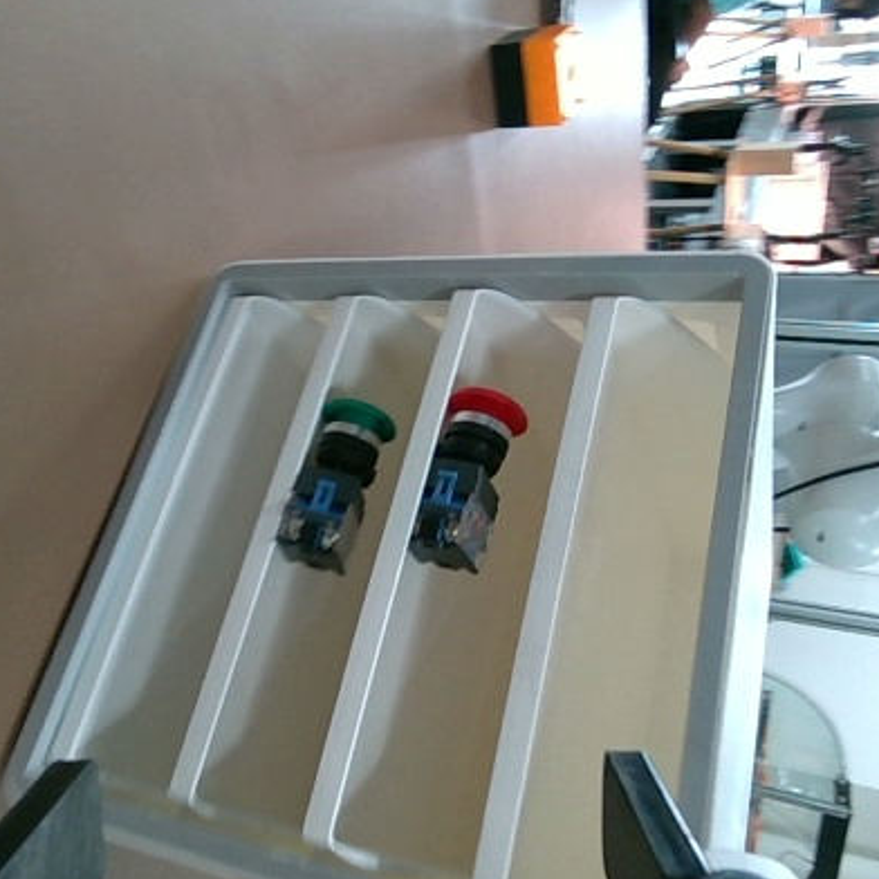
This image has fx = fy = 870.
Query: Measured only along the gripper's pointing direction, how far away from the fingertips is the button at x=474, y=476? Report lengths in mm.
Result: 211mm
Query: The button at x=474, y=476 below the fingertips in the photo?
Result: no
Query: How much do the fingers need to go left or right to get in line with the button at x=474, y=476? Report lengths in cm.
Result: right: 4cm
